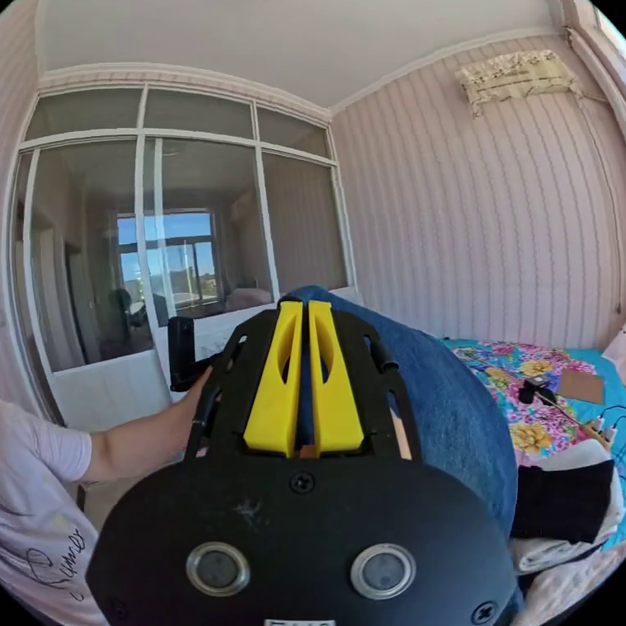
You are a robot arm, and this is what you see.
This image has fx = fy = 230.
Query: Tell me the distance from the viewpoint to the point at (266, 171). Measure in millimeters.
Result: 1862 mm
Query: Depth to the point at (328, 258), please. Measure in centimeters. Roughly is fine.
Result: 241 cm
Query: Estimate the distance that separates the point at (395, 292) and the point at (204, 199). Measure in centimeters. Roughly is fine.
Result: 195 cm
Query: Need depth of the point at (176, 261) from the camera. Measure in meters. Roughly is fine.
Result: 1.47 m
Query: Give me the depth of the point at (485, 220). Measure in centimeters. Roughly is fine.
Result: 144 cm
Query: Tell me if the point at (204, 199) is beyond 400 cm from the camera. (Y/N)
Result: N
